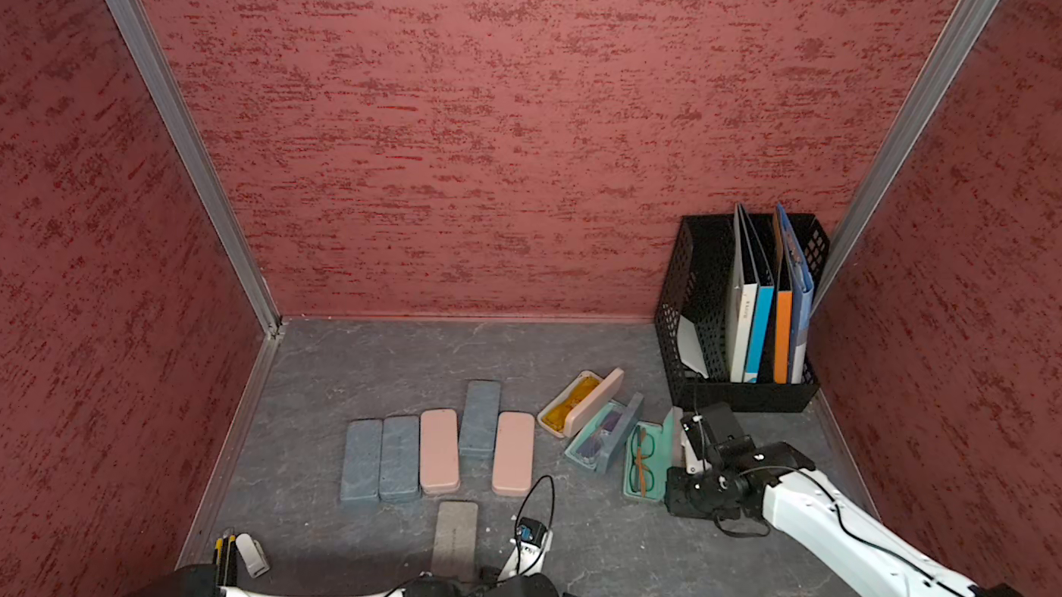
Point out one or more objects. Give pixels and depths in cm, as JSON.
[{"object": "pink case with yellow glasses", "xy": [581, 400], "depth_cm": 99.3}, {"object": "white book", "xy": [741, 306], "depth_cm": 89.7}, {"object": "blue book", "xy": [803, 295], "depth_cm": 85.9}, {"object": "cyan book", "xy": [759, 348], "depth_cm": 96.4}, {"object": "black mesh file holder", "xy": [691, 321], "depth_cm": 121.5}, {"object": "orange book", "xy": [782, 305], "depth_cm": 89.3}]
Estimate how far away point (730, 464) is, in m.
0.620
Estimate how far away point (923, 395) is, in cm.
89.9
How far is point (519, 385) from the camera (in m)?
1.120
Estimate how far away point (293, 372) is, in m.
1.150
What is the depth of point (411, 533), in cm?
92.2
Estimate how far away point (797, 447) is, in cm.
103.7
